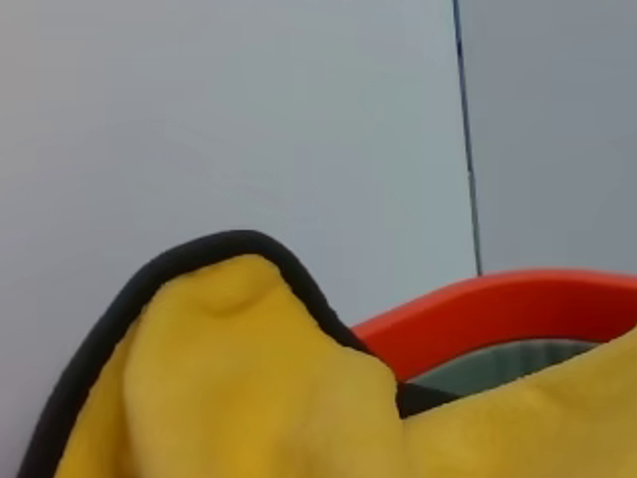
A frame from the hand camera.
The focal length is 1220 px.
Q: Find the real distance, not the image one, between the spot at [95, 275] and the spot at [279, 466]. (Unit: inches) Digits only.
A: 5.6
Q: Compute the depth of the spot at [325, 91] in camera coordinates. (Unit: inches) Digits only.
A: 21.0
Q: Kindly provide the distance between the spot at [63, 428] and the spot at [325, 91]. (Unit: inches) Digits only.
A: 9.6
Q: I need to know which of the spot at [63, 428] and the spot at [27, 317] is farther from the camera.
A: spot at [27, 317]
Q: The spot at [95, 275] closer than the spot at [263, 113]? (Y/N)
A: Y
